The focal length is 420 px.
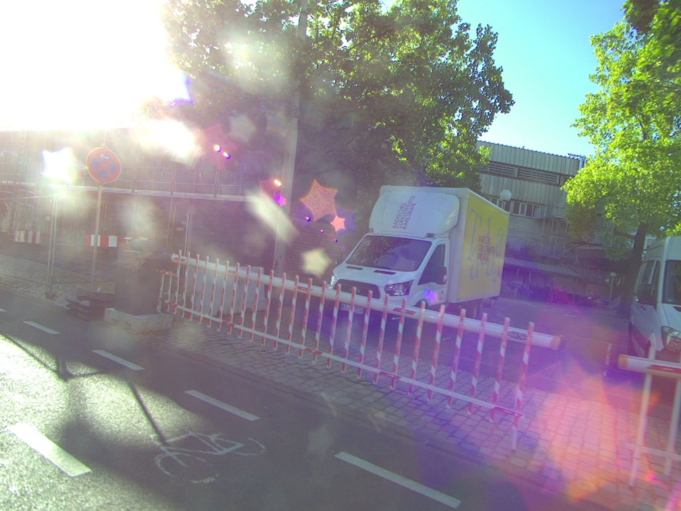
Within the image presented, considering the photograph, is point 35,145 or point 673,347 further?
point 35,145

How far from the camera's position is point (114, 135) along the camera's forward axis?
2075 centimetres

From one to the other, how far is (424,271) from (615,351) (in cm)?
569

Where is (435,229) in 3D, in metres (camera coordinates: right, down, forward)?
(2.04, -0.53, 8.89)

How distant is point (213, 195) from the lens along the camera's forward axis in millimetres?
18216

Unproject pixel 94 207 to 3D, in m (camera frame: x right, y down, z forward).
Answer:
(-12.54, -2.35, 22.38)

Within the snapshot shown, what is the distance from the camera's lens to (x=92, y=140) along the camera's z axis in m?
22.8

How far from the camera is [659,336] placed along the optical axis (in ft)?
19.6

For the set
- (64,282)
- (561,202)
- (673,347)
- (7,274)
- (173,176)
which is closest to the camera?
(673,347)

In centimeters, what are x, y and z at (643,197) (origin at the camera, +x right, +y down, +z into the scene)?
(1236, -227, 1647)

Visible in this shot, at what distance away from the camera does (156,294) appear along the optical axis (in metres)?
7.31

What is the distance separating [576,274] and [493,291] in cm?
2587

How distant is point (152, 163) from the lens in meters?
20.3

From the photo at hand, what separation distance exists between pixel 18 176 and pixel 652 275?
28.5 metres

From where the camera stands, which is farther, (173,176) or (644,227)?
(644,227)

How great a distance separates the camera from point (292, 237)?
15.8 meters

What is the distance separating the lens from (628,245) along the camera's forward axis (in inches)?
916

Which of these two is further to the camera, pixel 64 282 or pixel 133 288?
pixel 64 282

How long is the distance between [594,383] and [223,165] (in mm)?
12651

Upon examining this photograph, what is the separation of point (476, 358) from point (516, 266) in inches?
920

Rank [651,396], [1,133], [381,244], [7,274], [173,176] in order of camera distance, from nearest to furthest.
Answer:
[651,396], [381,244], [7,274], [173,176], [1,133]

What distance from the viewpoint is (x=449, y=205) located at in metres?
9.17

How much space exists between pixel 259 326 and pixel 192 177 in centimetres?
1261
